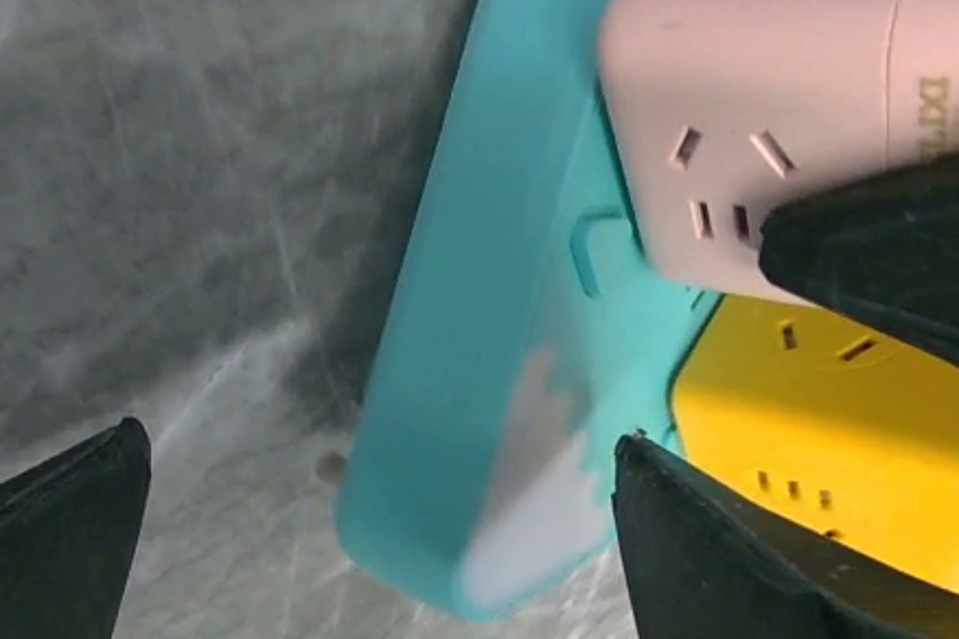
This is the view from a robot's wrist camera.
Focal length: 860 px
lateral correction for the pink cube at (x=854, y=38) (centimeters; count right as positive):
6
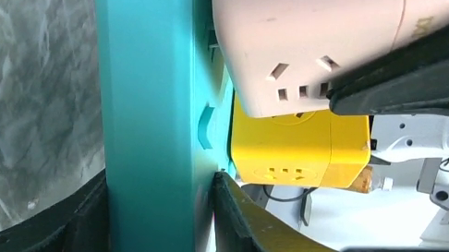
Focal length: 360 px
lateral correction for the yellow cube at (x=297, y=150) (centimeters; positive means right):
6
